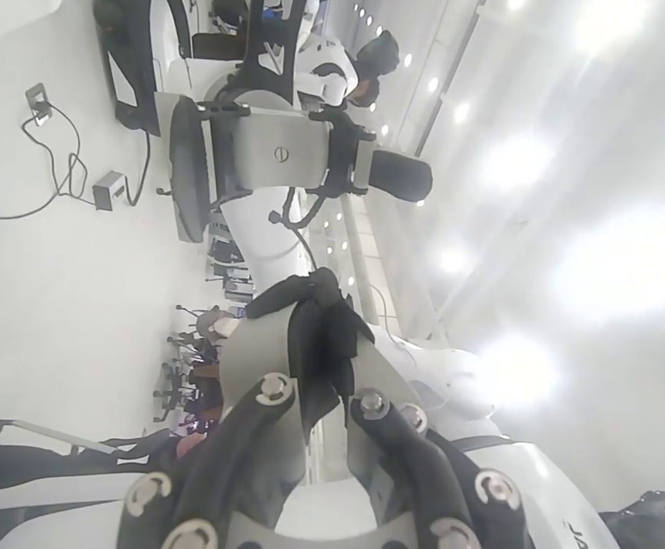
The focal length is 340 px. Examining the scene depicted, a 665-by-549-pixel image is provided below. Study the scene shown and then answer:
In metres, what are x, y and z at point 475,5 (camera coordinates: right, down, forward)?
(2.065, -3.797, 5.509)

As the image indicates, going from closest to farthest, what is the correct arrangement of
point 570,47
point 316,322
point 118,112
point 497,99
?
point 316,322, point 118,112, point 570,47, point 497,99

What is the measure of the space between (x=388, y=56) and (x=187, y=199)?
2.222 metres

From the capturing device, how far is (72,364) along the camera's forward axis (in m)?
1.679

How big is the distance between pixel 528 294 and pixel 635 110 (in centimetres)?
208.7

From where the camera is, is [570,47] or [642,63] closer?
[642,63]

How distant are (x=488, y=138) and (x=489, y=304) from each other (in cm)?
235.5

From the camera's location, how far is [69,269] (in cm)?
161.4

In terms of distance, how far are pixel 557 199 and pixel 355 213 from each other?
3.649 metres

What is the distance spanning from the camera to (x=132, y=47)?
5.645ft

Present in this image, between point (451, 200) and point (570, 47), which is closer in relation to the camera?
point (570, 47)

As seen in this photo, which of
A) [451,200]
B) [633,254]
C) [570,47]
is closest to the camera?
[633,254]

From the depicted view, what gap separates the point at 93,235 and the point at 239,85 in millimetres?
1958

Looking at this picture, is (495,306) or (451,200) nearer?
(495,306)

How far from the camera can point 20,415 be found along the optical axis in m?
1.319

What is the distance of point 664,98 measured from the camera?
3.492m

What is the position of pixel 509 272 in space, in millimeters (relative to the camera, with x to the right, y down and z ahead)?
(2375, 22, 4664)

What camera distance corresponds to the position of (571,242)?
4003 mm

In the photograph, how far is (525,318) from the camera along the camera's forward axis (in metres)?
4.340

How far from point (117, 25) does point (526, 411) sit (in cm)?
500.6

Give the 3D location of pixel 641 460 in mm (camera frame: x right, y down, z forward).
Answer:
(2882, 1753, 3026)

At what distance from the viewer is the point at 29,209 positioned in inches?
52.30

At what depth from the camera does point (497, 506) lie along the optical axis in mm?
64
